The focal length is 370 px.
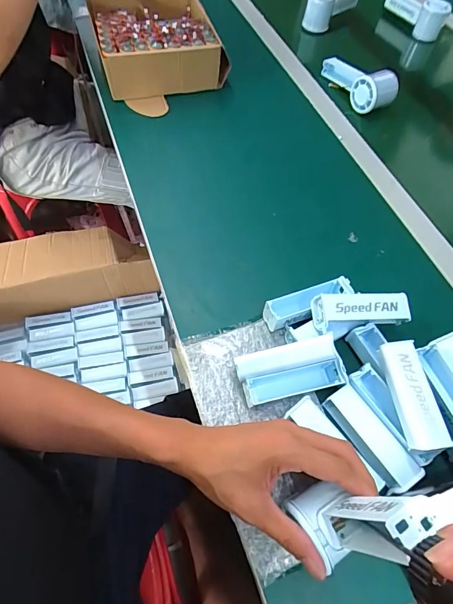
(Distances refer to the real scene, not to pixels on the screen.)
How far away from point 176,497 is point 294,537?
33.0 centimetres

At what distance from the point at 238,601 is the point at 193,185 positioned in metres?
0.78

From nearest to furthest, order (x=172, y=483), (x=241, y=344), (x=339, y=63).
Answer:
(x=241, y=344), (x=172, y=483), (x=339, y=63)

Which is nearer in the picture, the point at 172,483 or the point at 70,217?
the point at 172,483

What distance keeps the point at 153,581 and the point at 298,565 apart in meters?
0.34

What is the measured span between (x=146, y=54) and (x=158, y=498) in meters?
0.67

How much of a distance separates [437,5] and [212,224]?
653mm

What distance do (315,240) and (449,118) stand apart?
1318 mm

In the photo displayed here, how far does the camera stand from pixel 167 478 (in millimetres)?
558

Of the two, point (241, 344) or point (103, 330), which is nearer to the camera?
point (241, 344)

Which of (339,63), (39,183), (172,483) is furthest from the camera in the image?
(39,183)

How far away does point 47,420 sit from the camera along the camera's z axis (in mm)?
345

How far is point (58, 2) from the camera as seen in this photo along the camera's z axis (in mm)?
1210

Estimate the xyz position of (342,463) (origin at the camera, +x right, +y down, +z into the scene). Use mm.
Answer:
(92, 127, 294)

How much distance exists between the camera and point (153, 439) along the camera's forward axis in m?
0.33

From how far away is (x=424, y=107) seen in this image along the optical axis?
4.594 ft

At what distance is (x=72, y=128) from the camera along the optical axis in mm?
860

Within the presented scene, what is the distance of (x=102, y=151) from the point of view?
0.86m

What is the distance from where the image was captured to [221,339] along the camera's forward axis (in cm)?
41.7

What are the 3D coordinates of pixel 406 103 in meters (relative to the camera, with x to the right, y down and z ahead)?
(0.665, -0.734, 1.376)

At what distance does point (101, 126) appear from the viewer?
3.150 ft

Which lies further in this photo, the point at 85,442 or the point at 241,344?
the point at 241,344

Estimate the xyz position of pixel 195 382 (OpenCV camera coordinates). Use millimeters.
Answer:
(-33, 85, 393)
